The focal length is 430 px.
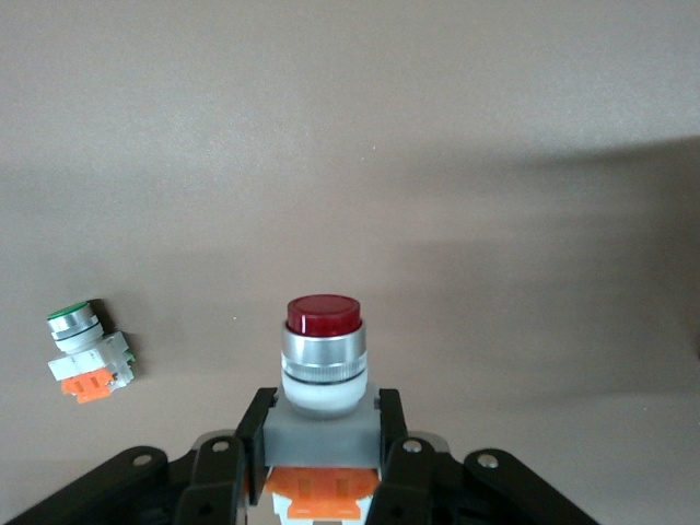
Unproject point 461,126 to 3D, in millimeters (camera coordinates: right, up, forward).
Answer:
(66, 86, 258)

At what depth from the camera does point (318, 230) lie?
277 millimetres

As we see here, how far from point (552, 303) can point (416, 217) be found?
0.111m

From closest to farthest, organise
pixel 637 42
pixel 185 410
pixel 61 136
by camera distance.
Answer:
pixel 637 42
pixel 61 136
pixel 185 410

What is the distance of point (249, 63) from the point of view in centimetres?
25.2

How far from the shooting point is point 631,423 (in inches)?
12.14

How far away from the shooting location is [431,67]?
0.819 ft

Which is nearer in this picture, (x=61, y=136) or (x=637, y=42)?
(x=637, y=42)

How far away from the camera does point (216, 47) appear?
0.819ft

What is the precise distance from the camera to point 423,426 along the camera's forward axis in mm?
313

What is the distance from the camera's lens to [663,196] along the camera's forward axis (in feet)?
0.871

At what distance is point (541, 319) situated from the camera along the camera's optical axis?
0.289 metres

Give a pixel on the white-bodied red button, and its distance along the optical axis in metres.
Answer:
(322, 349), 0.127 metres

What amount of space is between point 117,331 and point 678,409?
406 mm

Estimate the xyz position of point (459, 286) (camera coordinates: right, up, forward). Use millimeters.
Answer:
(71, -13, 284)

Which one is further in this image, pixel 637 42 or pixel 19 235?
pixel 19 235

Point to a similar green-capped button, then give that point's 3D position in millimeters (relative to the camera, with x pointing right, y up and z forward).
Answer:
[85, 351], at (-174, -55, 273)

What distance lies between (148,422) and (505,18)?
365mm
